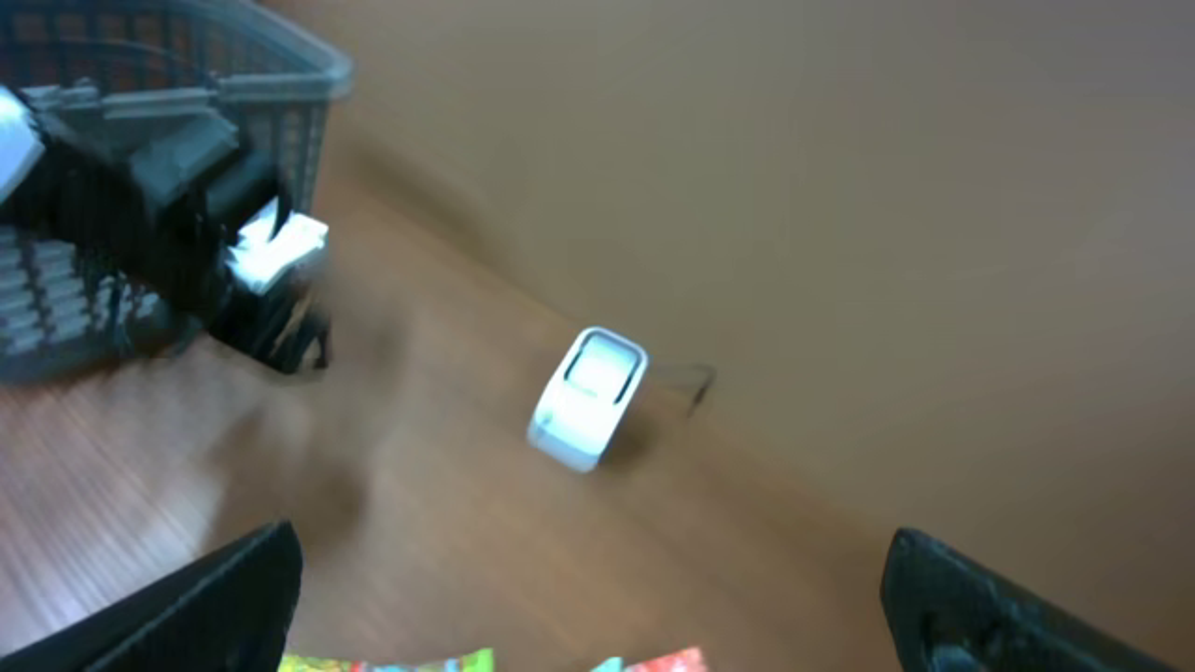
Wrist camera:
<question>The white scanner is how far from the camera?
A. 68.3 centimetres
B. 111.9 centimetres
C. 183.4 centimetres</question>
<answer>A</answer>
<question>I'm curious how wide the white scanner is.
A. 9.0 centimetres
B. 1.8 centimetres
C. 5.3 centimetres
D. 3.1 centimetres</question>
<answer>A</answer>
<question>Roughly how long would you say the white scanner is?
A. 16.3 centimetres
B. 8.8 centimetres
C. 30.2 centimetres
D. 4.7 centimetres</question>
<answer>A</answer>
